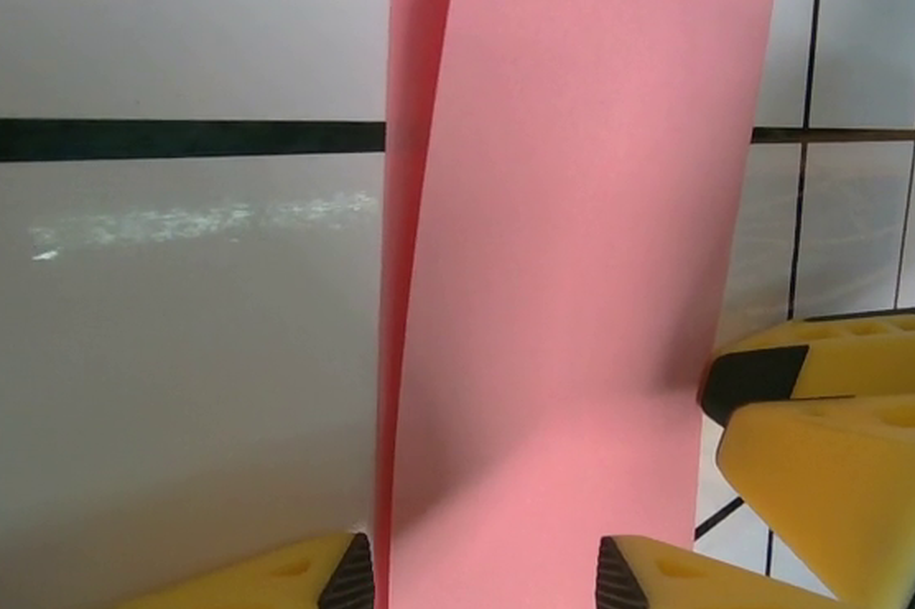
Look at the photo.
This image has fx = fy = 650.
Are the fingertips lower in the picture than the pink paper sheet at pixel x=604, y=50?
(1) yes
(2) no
1
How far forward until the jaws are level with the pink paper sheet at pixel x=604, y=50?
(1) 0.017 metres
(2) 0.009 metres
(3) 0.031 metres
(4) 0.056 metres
4
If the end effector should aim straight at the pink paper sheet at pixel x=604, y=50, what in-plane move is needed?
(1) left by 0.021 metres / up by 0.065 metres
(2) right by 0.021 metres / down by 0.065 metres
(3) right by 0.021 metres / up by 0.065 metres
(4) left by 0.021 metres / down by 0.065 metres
3
